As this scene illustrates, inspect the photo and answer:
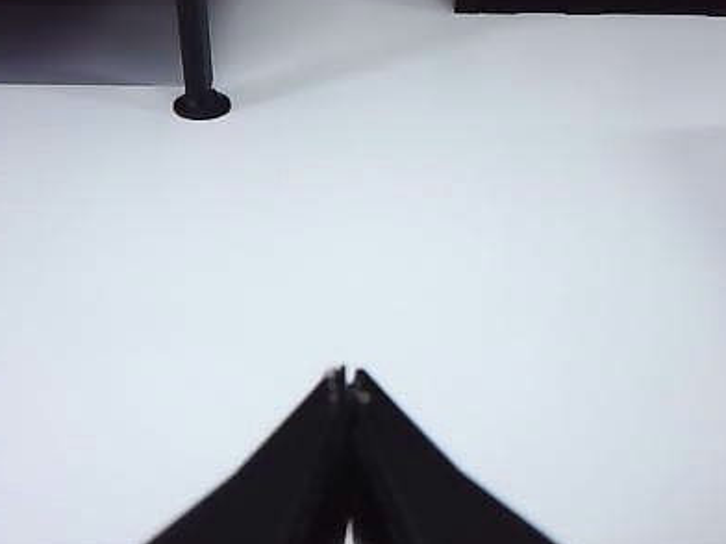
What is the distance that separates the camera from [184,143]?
1.278ft

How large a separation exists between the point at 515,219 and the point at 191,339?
0.474 ft

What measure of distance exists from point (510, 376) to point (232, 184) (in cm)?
15.3

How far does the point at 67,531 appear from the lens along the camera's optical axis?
227mm

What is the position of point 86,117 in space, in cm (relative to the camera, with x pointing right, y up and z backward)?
(-13.6, 7.6, -40.7)

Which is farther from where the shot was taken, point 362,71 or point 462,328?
point 362,71

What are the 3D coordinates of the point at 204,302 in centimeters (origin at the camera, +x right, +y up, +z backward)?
(-5.7, -1.1, -30.1)

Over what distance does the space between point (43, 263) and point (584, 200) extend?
0.222 meters

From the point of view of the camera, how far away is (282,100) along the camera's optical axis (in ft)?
1.405

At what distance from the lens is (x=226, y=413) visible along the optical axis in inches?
10.28

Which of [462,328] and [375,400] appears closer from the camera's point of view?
[375,400]

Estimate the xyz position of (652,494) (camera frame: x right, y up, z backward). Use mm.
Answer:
(81, -63, -243)

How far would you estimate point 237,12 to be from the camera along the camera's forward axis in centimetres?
52.5

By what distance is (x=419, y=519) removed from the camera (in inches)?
3.41

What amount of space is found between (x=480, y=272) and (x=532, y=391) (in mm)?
61

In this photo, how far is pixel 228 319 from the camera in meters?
0.294

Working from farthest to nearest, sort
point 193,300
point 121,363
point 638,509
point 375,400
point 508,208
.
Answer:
point 508,208, point 193,300, point 121,363, point 638,509, point 375,400

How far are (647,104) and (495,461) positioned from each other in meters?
0.259

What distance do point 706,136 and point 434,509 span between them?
37.3 cm

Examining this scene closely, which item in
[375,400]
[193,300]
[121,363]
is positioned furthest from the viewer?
[193,300]

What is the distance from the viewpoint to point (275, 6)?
0.536m

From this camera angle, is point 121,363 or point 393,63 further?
point 393,63

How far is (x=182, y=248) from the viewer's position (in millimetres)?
325
